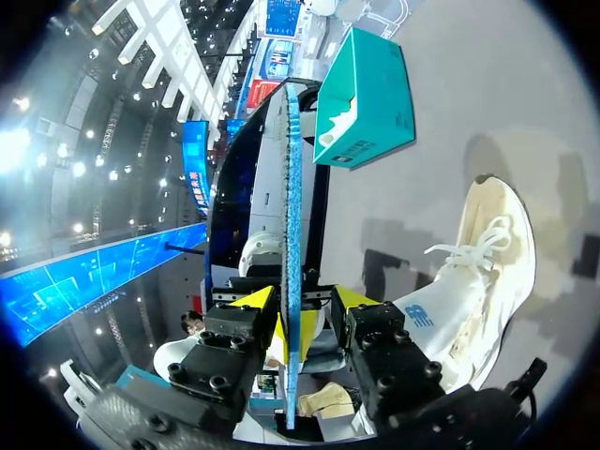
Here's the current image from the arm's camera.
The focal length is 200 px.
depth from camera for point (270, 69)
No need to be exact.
5.5 m
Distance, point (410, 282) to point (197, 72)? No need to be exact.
8.3 m
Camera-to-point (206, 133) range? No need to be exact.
5.7 m
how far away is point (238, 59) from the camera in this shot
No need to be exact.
5.9 m
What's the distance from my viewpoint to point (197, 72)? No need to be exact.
5.1 m
